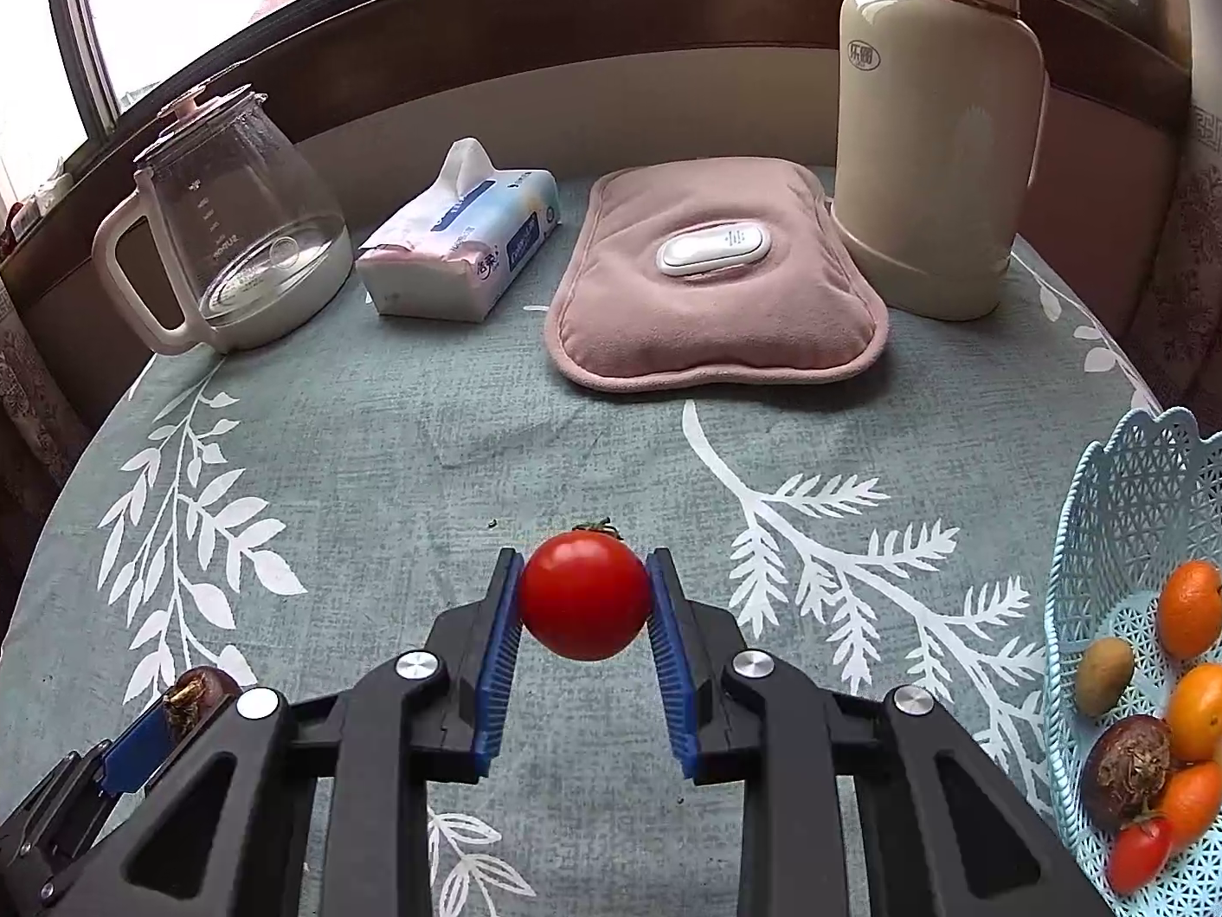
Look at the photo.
(1) In a re-render with exponential distance fog, which would show stronger contrast, the tissue pack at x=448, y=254 or the small red tomato at x=583, y=590?
Solution: The small red tomato.
(2) Would a positive result for the width of the tissue pack minus the width of the small red tomato at x=583, y=590 indicate a calculation mistake?
Solution: No.
(3) If objects were handed over in order from the top of the image to the bottom, which of the small red tomato at x=583, y=590 or the tissue pack would be handed over last?
Solution: The small red tomato.
